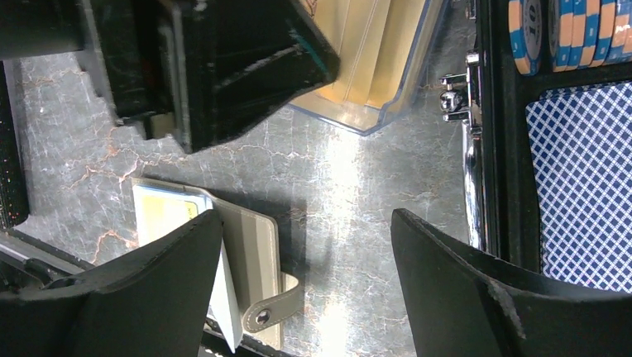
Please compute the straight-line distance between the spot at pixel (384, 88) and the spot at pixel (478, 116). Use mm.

Approximately 48 mm.

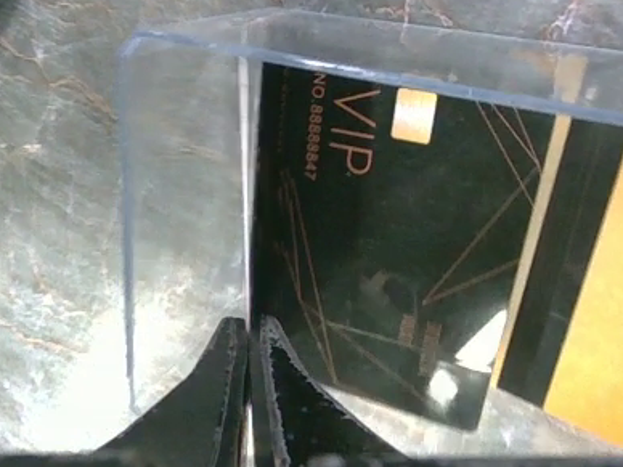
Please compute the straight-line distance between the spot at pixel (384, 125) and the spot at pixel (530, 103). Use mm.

Approximately 29 mm.

